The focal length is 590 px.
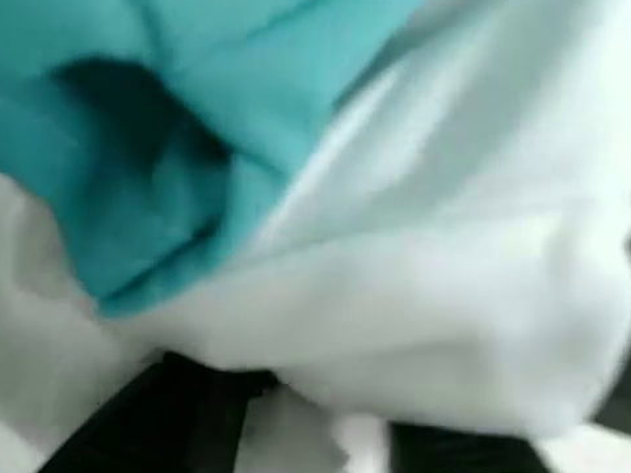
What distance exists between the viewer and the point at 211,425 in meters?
0.123

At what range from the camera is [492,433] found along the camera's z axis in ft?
0.406

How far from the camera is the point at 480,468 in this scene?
0.110 m

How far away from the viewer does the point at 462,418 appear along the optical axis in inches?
4.85

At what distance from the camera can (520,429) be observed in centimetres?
12.4

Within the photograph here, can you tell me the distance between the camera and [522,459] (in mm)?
112

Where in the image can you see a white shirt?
(480,291)

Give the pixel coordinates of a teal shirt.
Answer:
[88,29]
